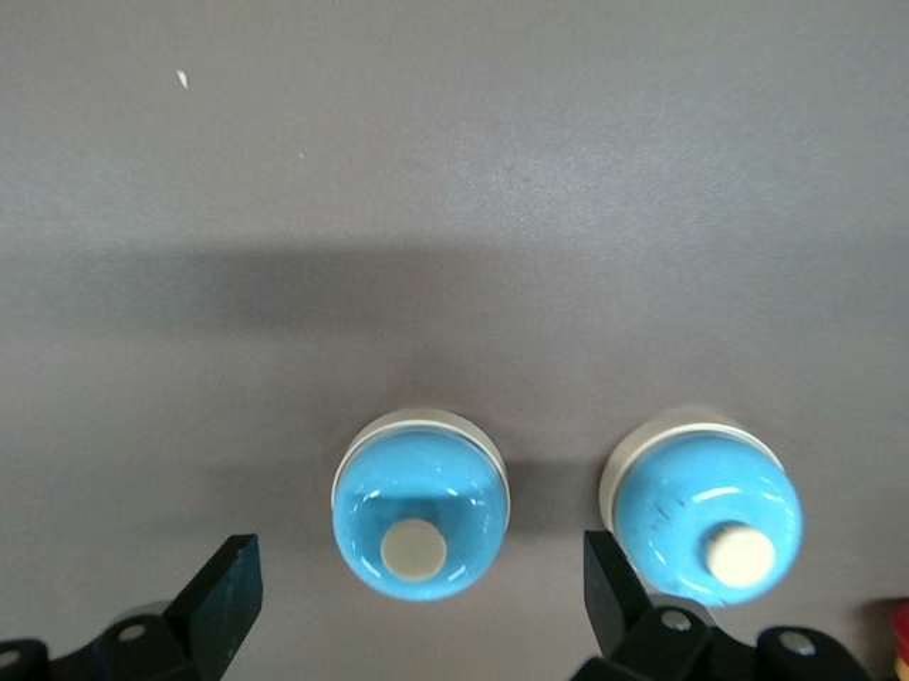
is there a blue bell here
yep
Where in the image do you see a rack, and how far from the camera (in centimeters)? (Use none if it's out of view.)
none
